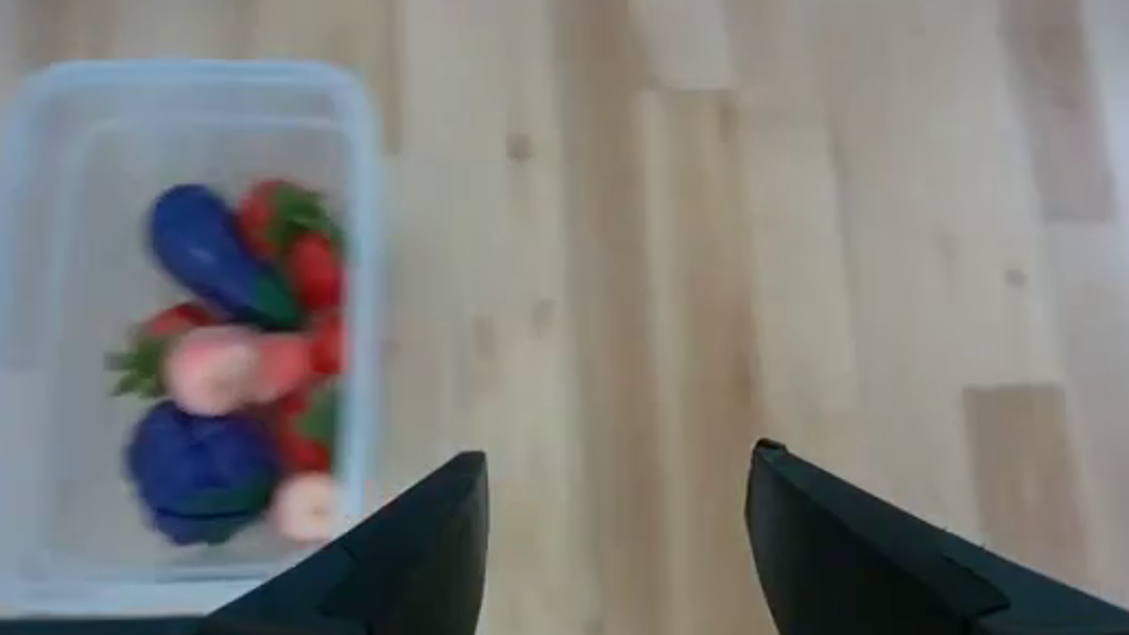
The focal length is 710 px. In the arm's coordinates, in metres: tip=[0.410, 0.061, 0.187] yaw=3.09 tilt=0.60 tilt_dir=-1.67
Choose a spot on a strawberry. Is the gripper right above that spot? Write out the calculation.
Strawberry: at (134, 362)
Spot straight below the gripper: (559, 518)
Error right in the picture ≈ -0.163 m
Error up in the picture ≈ 0.056 m
Picture right, in the arm's axes = (cos(yaw), sin(yaw)) = (cos(3.09), sin(3.09)) = (-0.999, 0.052)
Picture up, in the arm's axes = (-sin(yaw), cos(yaw)) = (-0.052, -0.999)
Move = error right · picture right + error up · picture up = -0.163 · (-0.999, 0.052) + 0.056 · (-0.052, -0.999) = (0.160, -0.064) m
Target = tip + move = (0.410, 0.061) + (0.160, -0.064) = (0.570, -0.003) m
Distance to move = √(0.160² + (-0.064)²) = 0.172 m
Lined up (within 0.02 m)? 0.172 ≥ 0.02, so no
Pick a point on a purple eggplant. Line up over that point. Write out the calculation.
Purple eggplant: at (202, 252)
Spot straight below the gripper: (559, 518)
Error right in the picture ≈ -0.140 m
Error up in the picture ≈ 0.098 m
Picture right, in the arm's axes = (cos(yaw), sin(yaw)) = (cos(3.09), sin(3.09)) = (-0.999, 0.052)
Picture up, in the arm's axes = (-sin(yaw), cos(yaw)) = (-0.052, -0.999)
Move = error right · picture right + error up · picture up = -0.140 · (-0.999, 0.052) + 0.098 · (-0.052, -0.999) = (0.135, -0.105) m
Target = tip + move = (0.410, 0.061) + (0.135, -0.105) = (0.545, -0.044) m
Distance to move = √(0.135² + (-0.105)²) = 0.171 m
Lined up before moving (within 0.02 m)? 0.171 ≥ 0.02, so no
